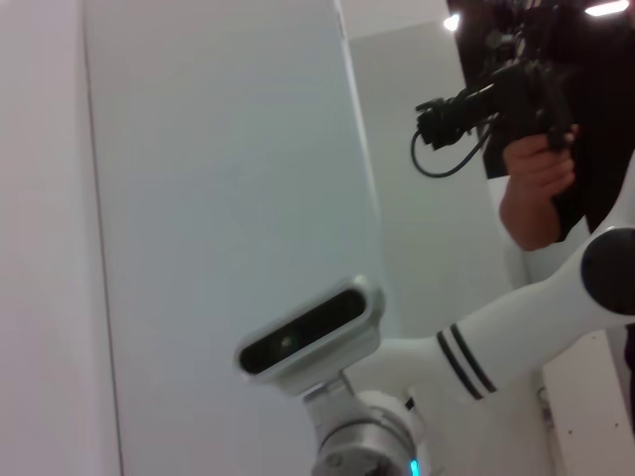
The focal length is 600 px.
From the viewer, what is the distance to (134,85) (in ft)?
2.981

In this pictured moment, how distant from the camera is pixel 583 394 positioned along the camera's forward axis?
1681 mm

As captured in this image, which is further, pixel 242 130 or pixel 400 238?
pixel 400 238

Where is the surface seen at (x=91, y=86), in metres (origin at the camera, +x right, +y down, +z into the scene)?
(-0.329, -0.232, 0.916)

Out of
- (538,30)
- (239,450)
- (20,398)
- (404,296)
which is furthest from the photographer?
(404,296)

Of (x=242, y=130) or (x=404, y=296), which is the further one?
(x=404, y=296)

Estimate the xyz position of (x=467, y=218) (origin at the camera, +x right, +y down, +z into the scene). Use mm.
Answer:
(495, -69, 1908)

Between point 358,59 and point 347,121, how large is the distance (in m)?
1.308

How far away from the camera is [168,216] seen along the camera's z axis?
2.806 ft

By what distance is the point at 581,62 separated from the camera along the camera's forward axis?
1.095 meters

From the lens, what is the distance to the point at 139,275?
2.754 feet

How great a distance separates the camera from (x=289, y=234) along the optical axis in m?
0.828

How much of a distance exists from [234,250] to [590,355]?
4.224 ft

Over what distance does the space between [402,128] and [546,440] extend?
3.420 ft

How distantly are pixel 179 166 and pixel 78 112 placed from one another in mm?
165

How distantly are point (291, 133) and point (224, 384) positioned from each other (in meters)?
0.359

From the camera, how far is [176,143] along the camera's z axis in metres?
0.881

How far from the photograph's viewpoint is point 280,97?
2.880 ft

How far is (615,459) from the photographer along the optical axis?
5.350 ft

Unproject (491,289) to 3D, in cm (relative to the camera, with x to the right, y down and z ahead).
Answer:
(55.1, 14.8, 184.9)

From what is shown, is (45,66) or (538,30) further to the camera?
(538,30)

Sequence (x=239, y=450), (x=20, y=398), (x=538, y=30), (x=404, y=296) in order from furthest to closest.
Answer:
(x=404, y=296) > (x=538, y=30) > (x=239, y=450) > (x=20, y=398)

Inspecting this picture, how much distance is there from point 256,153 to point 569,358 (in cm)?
125.6
